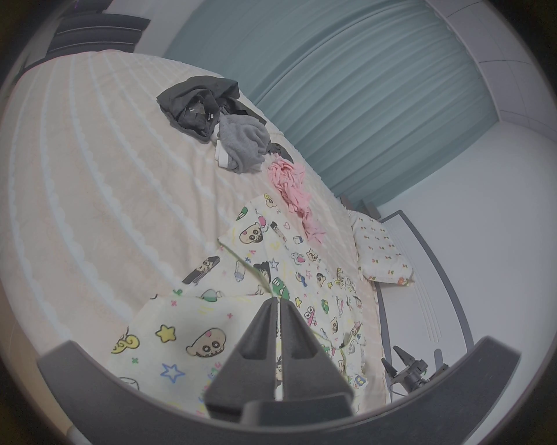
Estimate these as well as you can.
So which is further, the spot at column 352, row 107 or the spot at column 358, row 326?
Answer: the spot at column 352, row 107
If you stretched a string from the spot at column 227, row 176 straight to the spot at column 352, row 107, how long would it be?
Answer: 142.8 cm
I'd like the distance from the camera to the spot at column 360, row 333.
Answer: 37.0 cm
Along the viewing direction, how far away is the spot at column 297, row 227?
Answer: 47.7 cm
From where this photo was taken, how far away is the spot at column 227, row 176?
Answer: 35.0 cm
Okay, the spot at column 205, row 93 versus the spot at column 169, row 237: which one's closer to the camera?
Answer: the spot at column 169, row 237
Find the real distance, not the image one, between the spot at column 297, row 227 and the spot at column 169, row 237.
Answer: 36.2 cm
